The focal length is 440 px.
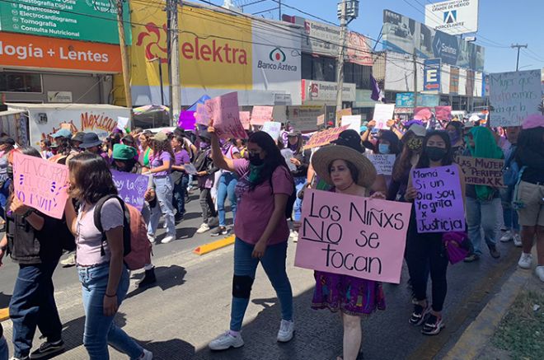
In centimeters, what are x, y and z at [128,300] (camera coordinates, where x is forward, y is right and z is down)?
(452, -149, 125)

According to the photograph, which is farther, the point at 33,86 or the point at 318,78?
the point at 318,78

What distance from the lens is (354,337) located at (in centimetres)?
284

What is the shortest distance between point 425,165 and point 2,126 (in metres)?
12.6

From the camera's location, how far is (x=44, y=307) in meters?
3.32

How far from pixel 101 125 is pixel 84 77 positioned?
458cm

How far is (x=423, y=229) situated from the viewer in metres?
3.58

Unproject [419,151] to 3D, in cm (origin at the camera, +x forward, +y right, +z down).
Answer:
(379, 128, -24)

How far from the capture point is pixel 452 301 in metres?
4.32

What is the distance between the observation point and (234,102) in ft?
12.9

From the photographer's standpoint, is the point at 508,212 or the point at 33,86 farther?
the point at 33,86

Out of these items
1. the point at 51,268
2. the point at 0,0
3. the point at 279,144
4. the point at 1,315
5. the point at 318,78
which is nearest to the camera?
the point at 51,268

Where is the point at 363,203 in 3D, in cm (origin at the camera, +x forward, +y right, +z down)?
(290, 61, 15)

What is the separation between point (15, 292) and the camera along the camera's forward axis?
3.18m

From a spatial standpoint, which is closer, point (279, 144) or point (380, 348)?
point (380, 348)

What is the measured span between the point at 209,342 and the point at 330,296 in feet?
3.90

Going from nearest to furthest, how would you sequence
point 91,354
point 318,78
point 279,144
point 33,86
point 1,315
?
point 91,354 < point 1,315 < point 279,144 < point 33,86 < point 318,78

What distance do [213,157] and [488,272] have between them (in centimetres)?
353

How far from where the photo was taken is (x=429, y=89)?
44.0m

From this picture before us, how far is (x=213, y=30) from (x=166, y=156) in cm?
1656

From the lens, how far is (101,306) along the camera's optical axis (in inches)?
103

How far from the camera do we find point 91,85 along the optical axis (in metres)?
17.9

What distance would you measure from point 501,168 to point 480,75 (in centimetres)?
5789
